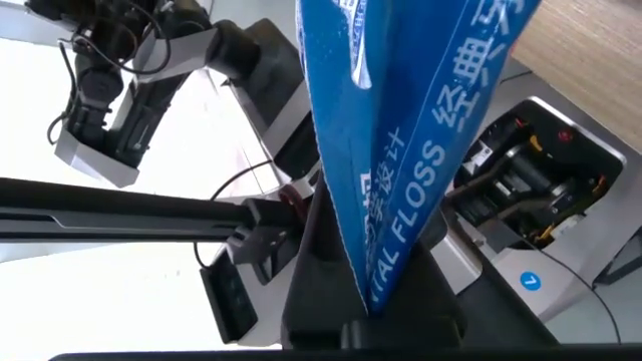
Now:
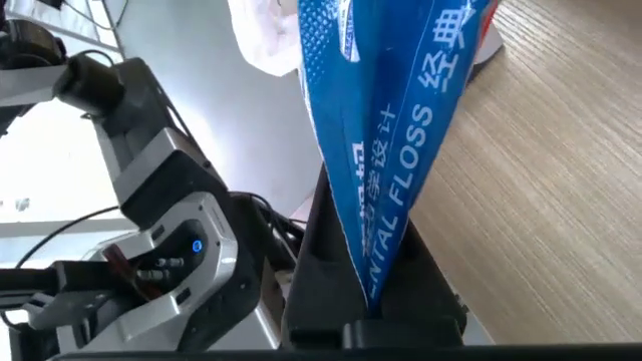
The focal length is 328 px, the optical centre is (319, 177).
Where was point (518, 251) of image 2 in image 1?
out of view
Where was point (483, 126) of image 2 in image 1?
out of view
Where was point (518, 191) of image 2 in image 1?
out of view
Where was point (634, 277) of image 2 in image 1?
out of view
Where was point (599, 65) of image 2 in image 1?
out of view
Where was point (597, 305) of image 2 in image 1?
out of view
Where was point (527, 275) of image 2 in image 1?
out of view
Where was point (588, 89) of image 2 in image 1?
out of view
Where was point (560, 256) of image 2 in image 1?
out of view
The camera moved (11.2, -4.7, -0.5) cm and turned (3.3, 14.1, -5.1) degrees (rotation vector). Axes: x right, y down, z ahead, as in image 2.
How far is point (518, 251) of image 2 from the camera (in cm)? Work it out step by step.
In image 1: out of view, so can't triangulate
Depth ~ 29.6 cm
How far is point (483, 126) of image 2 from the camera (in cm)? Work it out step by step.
In image 1: out of view, so can't triangulate
Depth ~ 32.6 cm
